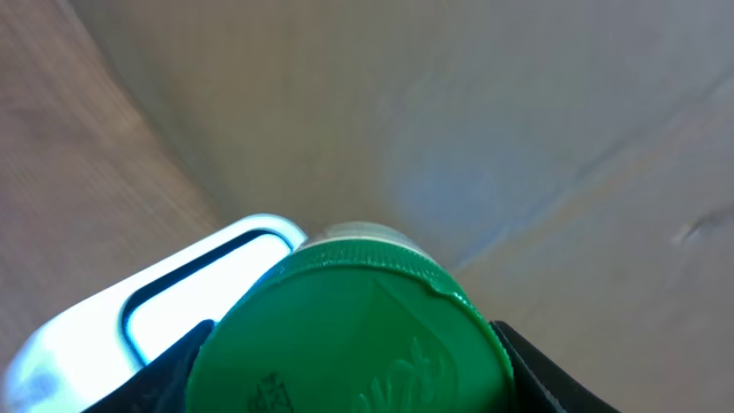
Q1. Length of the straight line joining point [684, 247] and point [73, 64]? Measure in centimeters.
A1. approx. 41.6cm

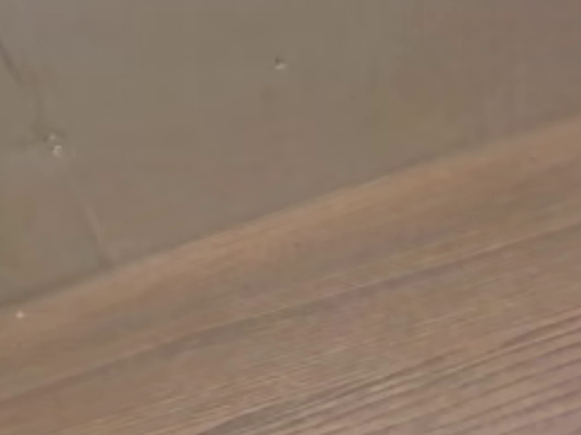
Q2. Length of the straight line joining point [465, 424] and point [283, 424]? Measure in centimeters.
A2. approx. 9.4cm

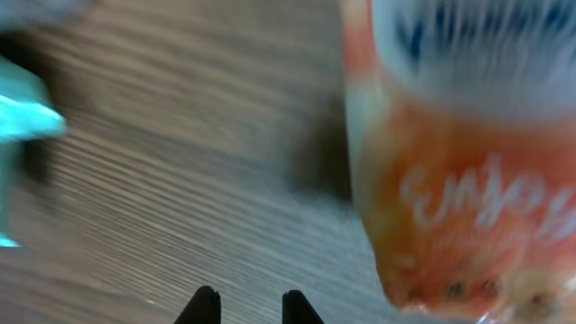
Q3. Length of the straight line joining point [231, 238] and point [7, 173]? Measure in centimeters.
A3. approx. 8.3cm

